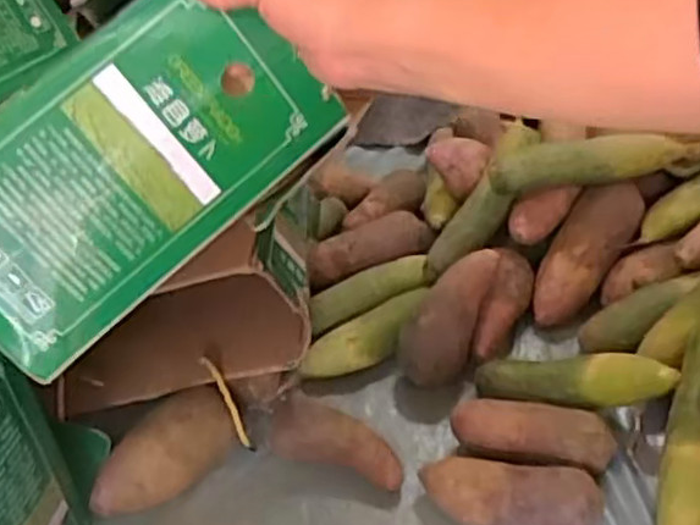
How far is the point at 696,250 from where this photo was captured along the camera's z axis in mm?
868

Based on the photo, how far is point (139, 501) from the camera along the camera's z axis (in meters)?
0.786

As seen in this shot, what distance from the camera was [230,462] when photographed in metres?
0.840

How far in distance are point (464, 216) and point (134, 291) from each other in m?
0.525

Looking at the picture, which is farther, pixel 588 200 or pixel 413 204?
pixel 413 204

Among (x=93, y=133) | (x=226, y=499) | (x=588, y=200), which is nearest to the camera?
(x=93, y=133)

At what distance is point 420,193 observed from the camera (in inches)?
42.36

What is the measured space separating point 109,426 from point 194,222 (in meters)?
0.465

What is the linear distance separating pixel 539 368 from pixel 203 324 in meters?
0.358

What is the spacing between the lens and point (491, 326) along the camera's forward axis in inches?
35.59

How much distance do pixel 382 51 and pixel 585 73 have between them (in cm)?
10.1

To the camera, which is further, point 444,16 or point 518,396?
point 518,396

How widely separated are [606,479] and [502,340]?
0.619 feet

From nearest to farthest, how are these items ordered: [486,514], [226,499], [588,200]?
[486,514]
[226,499]
[588,200]

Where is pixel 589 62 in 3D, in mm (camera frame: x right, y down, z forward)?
(111, -93, 378)

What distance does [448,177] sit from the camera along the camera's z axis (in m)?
1.009

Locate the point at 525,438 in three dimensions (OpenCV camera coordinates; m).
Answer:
(0.167, 0.167, 0.779)

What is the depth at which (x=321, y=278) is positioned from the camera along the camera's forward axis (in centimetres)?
99.5

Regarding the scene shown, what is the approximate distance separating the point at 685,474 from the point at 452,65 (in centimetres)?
48.3

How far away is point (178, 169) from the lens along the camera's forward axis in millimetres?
485

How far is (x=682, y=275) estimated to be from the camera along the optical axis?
2.908ft

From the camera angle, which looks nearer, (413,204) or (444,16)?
(444,16)

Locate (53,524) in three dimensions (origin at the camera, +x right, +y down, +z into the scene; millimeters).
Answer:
(-263, 232, 720)
